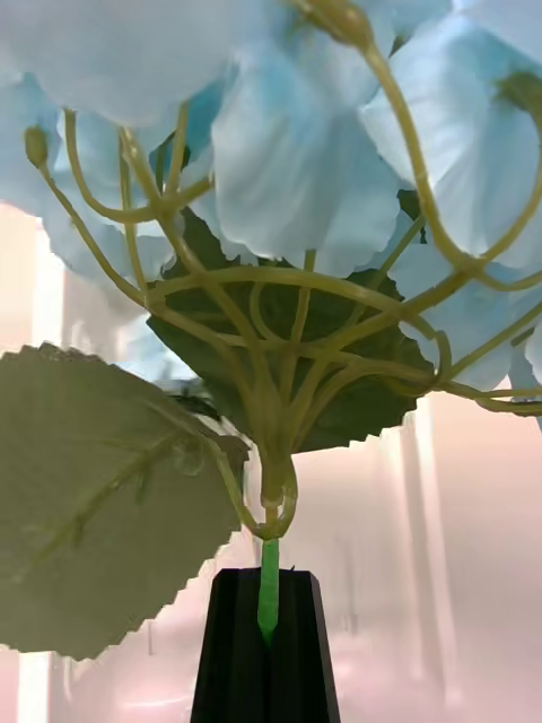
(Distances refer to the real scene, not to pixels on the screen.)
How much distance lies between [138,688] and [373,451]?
254 millimetres

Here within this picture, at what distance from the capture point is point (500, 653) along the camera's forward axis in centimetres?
35.9

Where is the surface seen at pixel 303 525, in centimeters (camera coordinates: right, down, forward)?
(2.8, 13.3, 35.9)

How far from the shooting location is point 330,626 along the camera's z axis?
344 millimetres

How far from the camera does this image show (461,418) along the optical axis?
1.294ft

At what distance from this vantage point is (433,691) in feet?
1.147

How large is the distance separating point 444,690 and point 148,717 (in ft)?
0.750

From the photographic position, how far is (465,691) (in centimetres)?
35.3

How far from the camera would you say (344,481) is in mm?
368

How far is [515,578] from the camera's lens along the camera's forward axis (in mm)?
371

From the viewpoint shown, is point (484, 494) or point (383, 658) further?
point (484, 494)

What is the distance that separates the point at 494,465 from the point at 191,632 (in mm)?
288

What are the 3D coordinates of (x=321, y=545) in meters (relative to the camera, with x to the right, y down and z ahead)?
(0.043, 0.148, 0.357)

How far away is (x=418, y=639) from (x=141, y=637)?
8.54 inches

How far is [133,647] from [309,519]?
165mm

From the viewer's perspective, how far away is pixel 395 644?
1.136ft

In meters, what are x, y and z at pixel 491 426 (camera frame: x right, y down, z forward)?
(0.200, 0.058, 0.395)

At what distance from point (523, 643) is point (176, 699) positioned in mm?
281

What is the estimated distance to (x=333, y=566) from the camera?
0.355 metres
